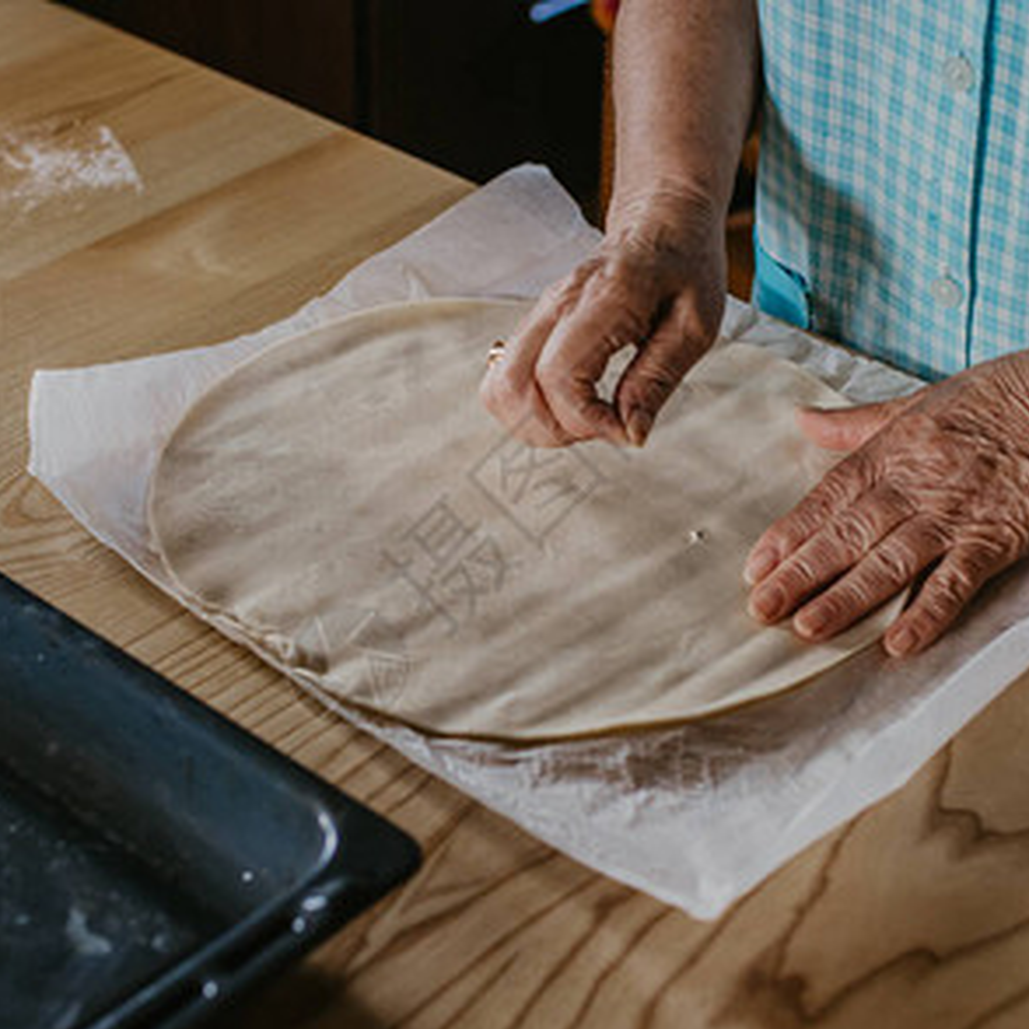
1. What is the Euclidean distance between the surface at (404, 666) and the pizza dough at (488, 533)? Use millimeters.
~103 millimeters
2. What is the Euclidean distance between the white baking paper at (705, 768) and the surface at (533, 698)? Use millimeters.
~83 millimeters
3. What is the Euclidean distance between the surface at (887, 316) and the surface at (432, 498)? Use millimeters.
~359 millimeters
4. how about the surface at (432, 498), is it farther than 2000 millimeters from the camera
no
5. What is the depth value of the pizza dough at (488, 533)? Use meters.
~1.148 meters
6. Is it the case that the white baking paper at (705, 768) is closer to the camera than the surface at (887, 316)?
yes
